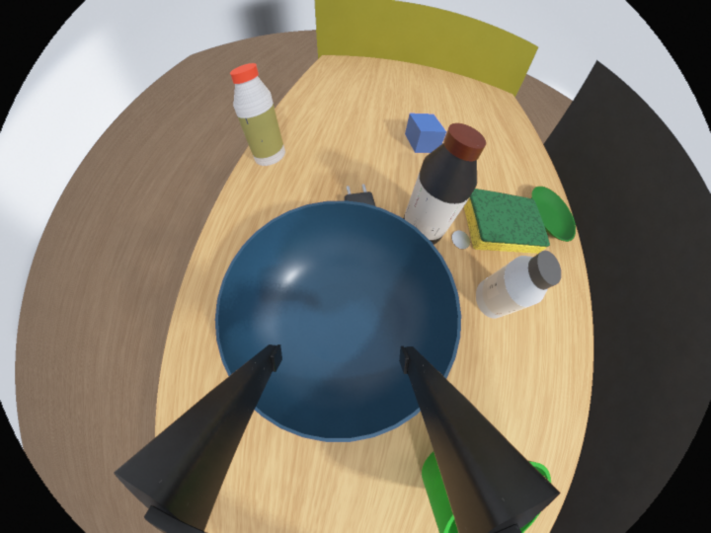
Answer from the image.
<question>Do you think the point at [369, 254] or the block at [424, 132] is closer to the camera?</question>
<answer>point at [369, 254]</answer>
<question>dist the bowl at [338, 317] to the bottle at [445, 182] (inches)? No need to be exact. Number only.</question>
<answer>6</answer>
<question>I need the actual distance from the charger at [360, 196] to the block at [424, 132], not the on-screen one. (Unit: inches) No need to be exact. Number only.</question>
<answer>5</answer>
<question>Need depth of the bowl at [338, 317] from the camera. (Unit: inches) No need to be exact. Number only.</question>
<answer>9</answer>
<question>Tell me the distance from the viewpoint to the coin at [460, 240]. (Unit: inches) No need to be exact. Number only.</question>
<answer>10</answer>
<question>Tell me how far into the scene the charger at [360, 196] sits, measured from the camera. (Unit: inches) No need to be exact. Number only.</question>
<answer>10</answer>
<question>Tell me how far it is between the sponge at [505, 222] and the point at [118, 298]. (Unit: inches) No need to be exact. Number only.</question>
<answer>67</answer>
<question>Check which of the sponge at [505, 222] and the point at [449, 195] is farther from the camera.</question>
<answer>sponge at [505, 222]</answer>
